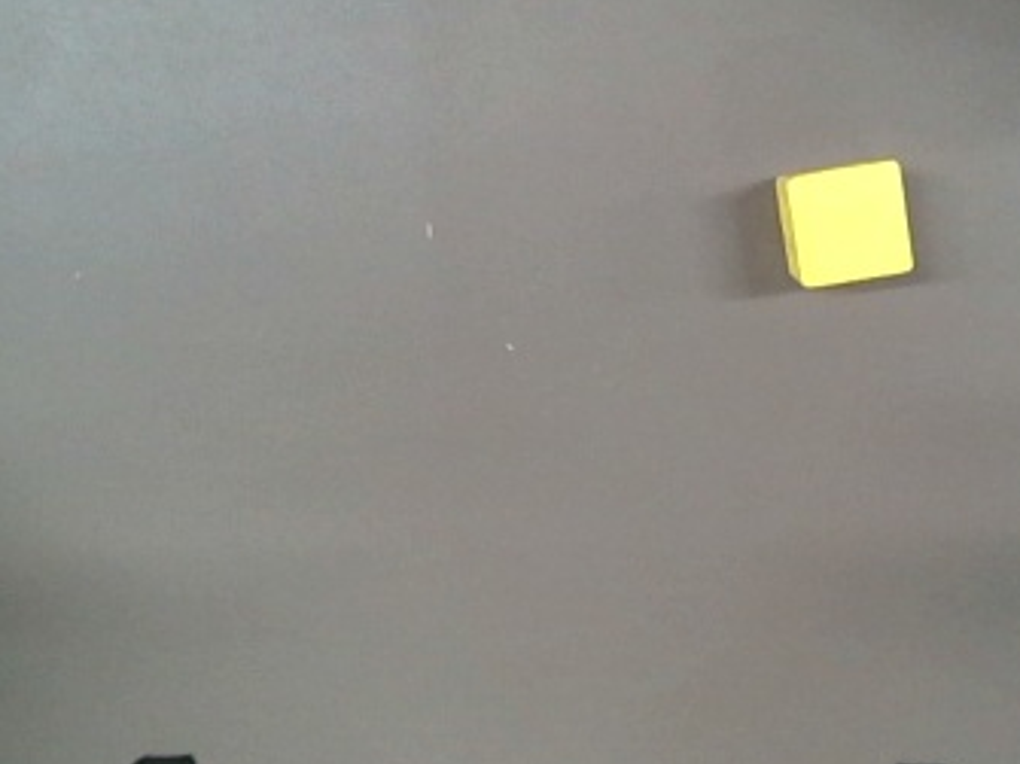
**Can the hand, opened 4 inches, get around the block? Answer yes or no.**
yes

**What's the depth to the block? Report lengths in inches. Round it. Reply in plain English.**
20 inches.

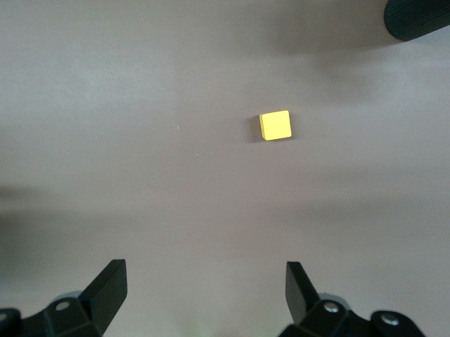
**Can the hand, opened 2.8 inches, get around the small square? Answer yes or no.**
yes

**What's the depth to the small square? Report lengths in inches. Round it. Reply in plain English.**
20 inches.

